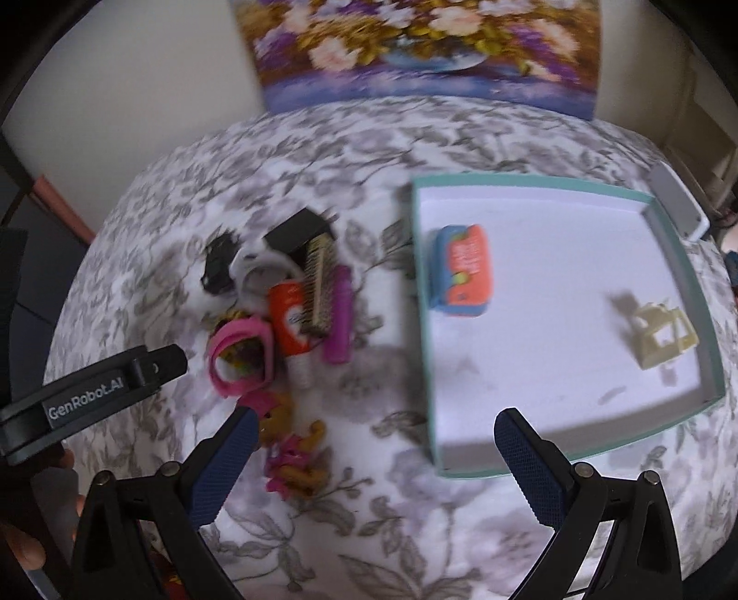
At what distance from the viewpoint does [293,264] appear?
19.9 centimetres

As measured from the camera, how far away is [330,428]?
0.182m

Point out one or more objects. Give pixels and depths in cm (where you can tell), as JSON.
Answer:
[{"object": "cream clip", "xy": [662, 339]}, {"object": "orange-and-blue box", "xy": [464, 270], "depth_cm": 18.4}]

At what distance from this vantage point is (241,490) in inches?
6.74

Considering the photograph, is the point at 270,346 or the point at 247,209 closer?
the point at 270,346

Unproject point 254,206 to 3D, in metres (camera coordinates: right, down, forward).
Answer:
(-0.139, -0.138, 0.289)

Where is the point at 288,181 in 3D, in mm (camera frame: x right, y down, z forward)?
(-101, -171, 296)

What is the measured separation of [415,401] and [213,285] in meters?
0.195

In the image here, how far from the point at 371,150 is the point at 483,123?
0.522 ft

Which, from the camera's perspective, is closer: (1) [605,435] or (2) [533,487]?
(2) [533,487]

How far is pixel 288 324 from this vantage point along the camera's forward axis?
185 millimetres

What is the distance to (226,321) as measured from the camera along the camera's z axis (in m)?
0.184

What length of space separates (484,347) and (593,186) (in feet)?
0.683

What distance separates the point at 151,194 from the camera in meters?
0.402

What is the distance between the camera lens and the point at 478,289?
0.176 m

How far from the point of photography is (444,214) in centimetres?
23.2

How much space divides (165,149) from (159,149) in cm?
2.4

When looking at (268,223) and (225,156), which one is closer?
(268,223)
